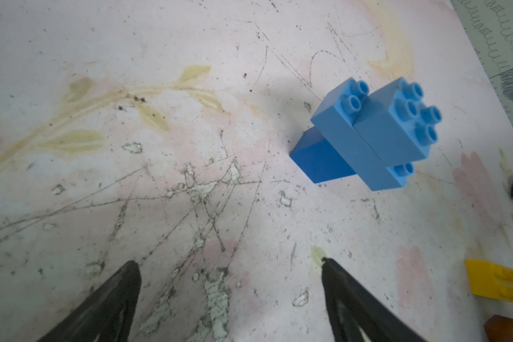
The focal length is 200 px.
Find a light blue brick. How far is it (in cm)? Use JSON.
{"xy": [394, 123], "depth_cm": 10.0}
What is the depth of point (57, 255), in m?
0.097
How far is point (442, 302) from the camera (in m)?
0.189
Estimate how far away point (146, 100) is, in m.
0.133
